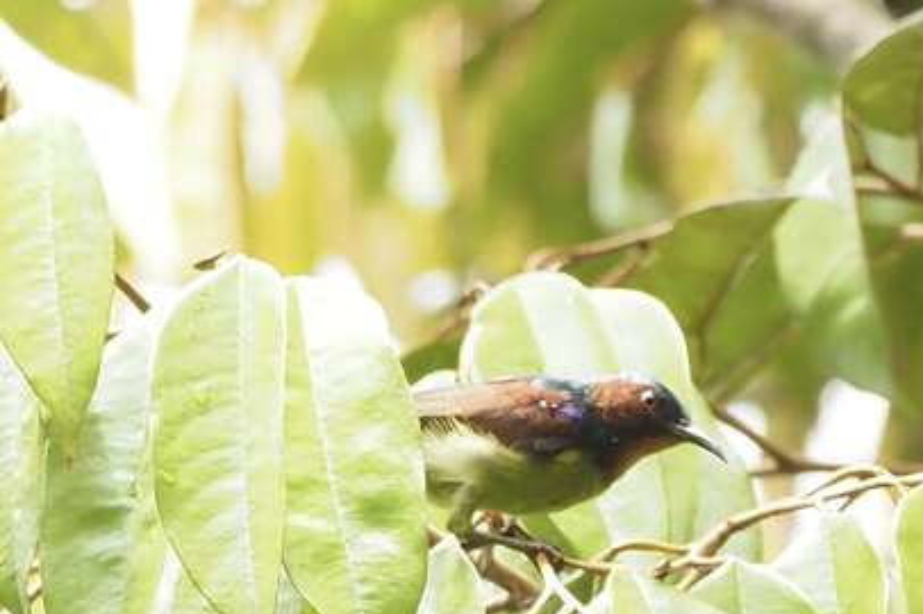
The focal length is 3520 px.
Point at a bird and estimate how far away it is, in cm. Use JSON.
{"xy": [542, 440], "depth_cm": 103.1}
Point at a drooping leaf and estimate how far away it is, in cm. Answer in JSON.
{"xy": [105, 542], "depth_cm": 89.3}
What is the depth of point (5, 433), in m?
0.893
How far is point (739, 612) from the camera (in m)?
0.921
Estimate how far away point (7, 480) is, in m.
0.882
